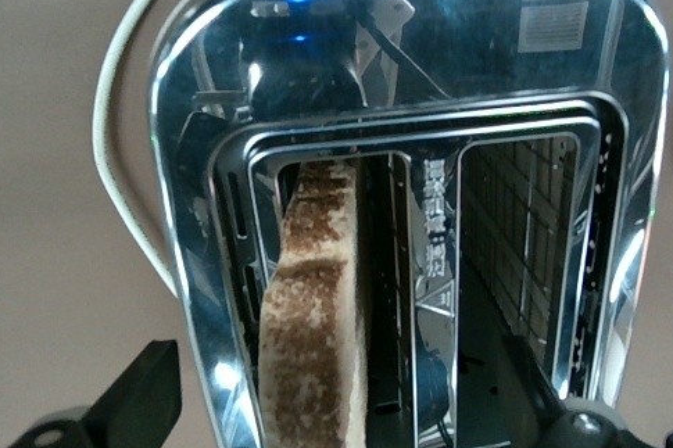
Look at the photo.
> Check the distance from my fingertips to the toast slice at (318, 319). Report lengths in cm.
approximately 4.2 cm
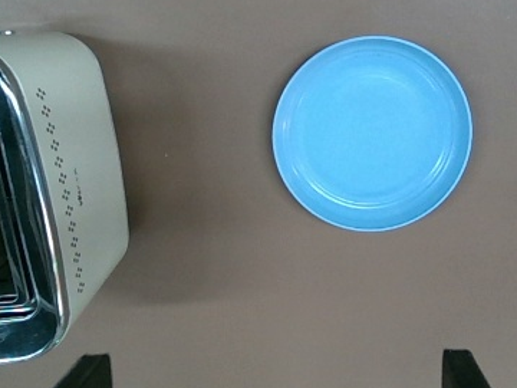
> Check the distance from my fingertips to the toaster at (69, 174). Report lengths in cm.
approximately 33.6 cm
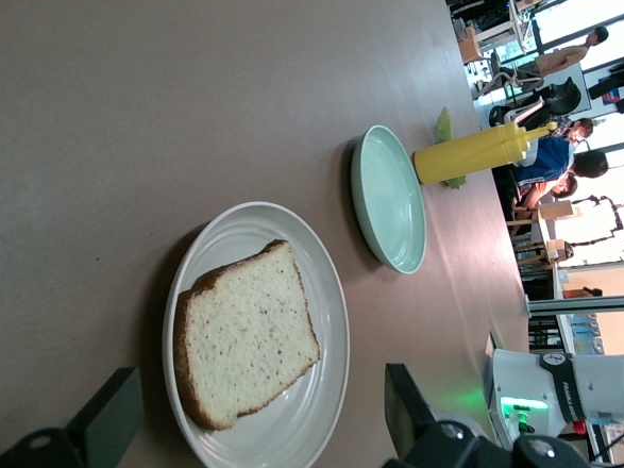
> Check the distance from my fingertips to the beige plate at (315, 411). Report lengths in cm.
approximately 21.0 cm
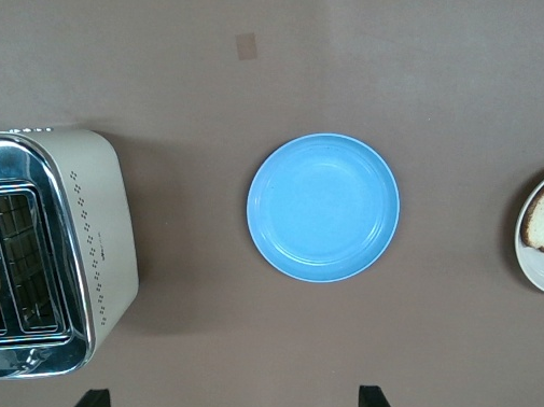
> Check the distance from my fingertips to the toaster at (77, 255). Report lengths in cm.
approximately 29.5 cm
